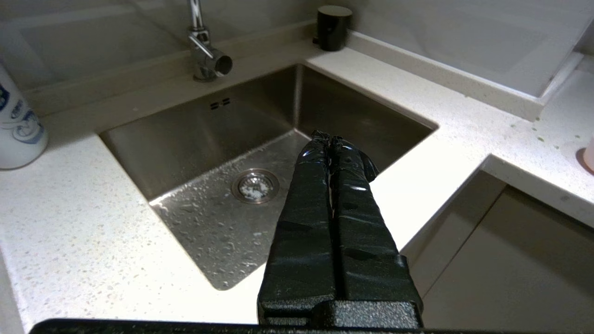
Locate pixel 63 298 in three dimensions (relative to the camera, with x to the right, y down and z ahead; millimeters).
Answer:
(-242, 127, 313)

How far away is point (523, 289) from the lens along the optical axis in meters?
0.632

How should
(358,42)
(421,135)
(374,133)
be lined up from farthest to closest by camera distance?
(358,42), (374,133), (421,135)

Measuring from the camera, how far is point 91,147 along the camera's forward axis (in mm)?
497

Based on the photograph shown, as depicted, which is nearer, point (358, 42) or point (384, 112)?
point (384, 112)

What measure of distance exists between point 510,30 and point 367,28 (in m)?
0.333

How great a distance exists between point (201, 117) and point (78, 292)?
426 mm

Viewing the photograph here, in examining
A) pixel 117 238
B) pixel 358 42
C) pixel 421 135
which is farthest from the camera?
pixel 358 42

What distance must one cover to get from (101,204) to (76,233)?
0.161 feet

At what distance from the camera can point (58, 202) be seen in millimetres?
408

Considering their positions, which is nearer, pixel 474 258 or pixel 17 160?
pixel 17 160

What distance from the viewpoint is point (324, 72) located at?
2.467 feet

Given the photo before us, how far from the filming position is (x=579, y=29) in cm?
52.4

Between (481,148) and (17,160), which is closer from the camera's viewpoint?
(17,160)

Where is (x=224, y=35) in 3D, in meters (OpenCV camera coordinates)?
(-0.174, -0.332, 0.720)

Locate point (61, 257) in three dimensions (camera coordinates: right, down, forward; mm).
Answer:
(-272, 95, 348)

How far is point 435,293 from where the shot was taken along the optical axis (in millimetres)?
843

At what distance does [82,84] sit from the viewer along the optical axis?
1.854 feet

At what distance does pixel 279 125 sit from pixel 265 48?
0.205 metres

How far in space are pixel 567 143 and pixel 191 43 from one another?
74.8 centimetres

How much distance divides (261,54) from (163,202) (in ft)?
1.440

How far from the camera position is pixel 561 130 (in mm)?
605

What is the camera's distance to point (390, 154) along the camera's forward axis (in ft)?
2.295
